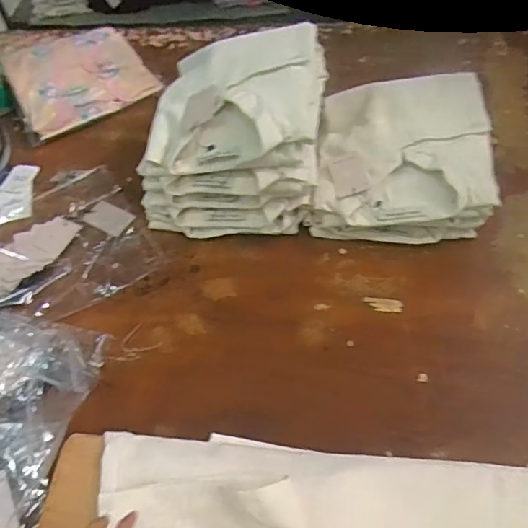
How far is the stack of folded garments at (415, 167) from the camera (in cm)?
81.4
